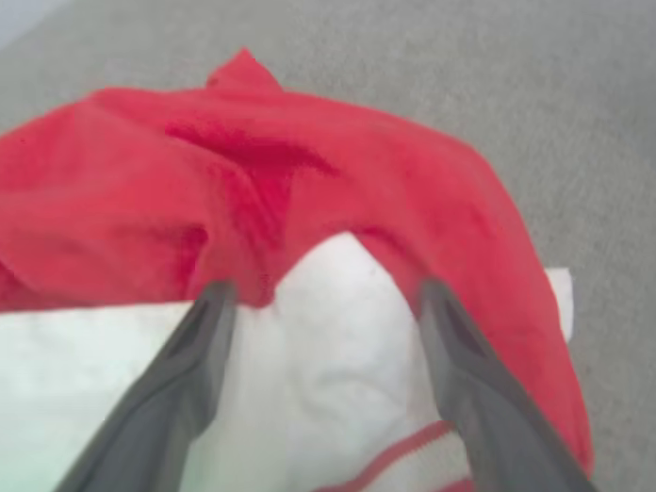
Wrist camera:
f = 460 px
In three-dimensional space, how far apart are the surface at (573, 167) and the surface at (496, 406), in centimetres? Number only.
17.2
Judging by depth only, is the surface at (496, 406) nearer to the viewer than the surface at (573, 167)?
Yes.
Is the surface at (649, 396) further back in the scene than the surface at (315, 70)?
No.
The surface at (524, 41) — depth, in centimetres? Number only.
25.3
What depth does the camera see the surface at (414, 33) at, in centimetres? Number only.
25.5
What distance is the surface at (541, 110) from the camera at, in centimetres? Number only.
22.4
